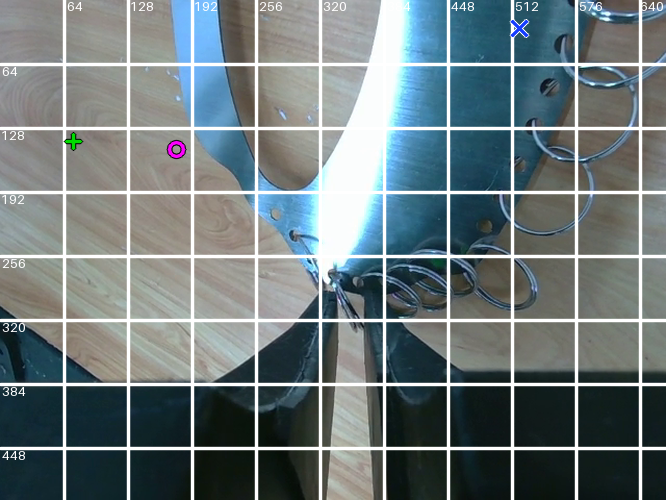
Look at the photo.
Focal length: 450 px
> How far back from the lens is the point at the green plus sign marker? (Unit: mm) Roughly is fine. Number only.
216
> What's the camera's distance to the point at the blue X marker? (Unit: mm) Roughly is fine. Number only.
102
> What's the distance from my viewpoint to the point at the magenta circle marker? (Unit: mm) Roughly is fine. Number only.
181
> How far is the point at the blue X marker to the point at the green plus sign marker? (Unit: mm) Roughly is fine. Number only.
203
